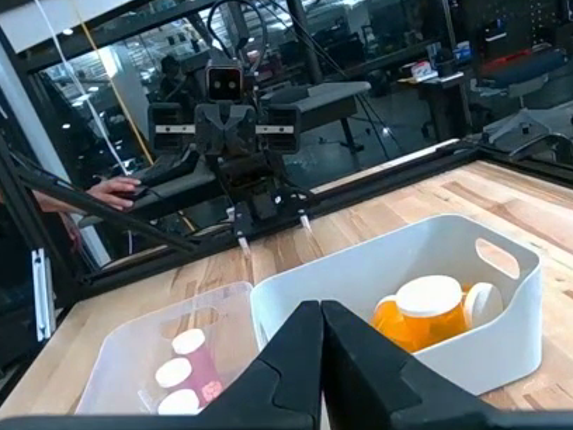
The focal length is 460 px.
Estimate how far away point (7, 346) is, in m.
2.562
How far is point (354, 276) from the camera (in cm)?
41.5
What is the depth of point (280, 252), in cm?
67.3
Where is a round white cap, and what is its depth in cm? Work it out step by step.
Pixel: (180, 404)
Endpoints: (160, 402), (198, 402)
Apparent size = 198 − 160 = 38 px
Real size ≈ 2.8 cm
Distance from the camera = focal length × real size / apparent size = 460 × 2.8 / 38 = 33.9 cm
